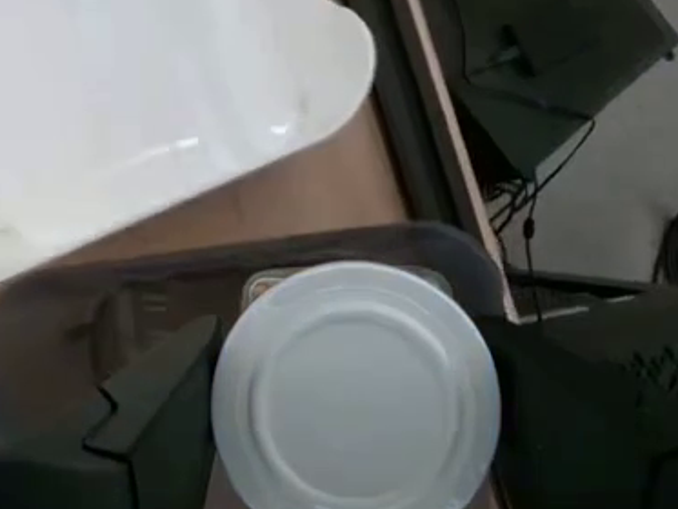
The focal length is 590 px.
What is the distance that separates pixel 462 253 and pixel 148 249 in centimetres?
13.5

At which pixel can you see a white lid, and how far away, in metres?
(353,402), 0.089 metres

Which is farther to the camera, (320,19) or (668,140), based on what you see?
(668,140)

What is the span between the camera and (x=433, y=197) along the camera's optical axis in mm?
227

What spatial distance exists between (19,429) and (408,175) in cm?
15.6

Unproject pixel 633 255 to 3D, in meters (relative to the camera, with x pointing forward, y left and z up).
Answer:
(1.233, -0.588, -0.001)

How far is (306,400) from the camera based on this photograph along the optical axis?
0.09 m

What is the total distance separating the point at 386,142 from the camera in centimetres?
23.3

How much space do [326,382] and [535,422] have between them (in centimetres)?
3.0

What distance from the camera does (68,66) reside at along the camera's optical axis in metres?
0.21

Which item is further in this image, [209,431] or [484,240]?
[484,240]

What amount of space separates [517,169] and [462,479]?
0.59 m

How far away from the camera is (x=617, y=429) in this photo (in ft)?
0.22

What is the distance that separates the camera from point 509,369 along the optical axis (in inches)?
3.60

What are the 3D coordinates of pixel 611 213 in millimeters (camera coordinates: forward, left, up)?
(1223, -542, 83)

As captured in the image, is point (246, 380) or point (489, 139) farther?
point (489, 139)

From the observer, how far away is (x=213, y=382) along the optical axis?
0.09 meters

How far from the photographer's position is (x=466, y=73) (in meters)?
0.63
